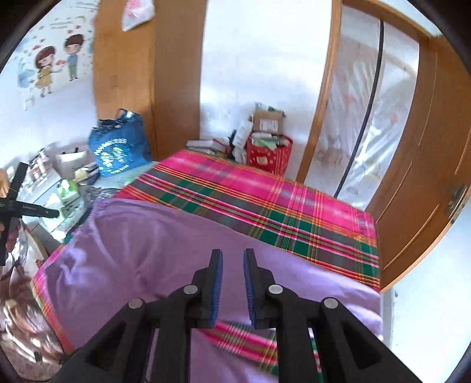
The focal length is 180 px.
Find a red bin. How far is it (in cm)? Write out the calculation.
Pixel: (273, 161)
Edge pixels: (246, 146), (289, 157)
Span in the image = √((289 − 246)² + (157 − 146)²) = 44 px
Real span ≈ 31.2 cm
Distance from the camera = focal length × real span / span in the image = 180 × 31.2 / 44 = 127.6 cm
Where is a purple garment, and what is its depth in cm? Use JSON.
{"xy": [133, 249], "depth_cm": 32.7}
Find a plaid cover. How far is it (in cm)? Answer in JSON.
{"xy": [290, 216], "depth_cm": 45.9}
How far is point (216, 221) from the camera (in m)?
0.42
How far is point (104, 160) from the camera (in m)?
0.68
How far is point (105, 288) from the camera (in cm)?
25.0
